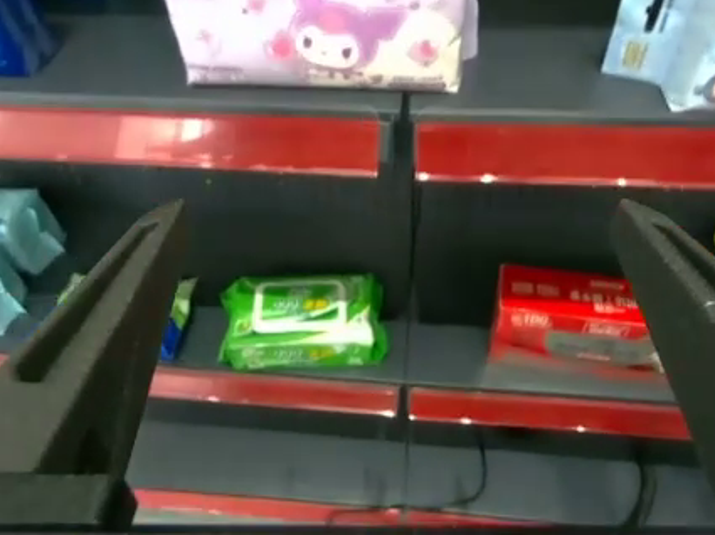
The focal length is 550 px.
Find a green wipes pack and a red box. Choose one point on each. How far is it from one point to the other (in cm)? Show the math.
Green wipes pack: at (305, 320), depth ~ 70.9 cm
Red box: at (564, 317), depth ~ 61.0 cm
Offset in the image plane ~ 29.8 cm
Depth offset = 70.9 - 61.0 = 9.9 cm
Straight-line distance = sqrt(offset in the image plane**2 + depth offset**2) = sqrt(29.8**2 + 9.9**2) = 31.4 cm
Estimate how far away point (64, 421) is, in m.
0.07
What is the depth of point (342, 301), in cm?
71.9
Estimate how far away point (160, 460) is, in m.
1.03
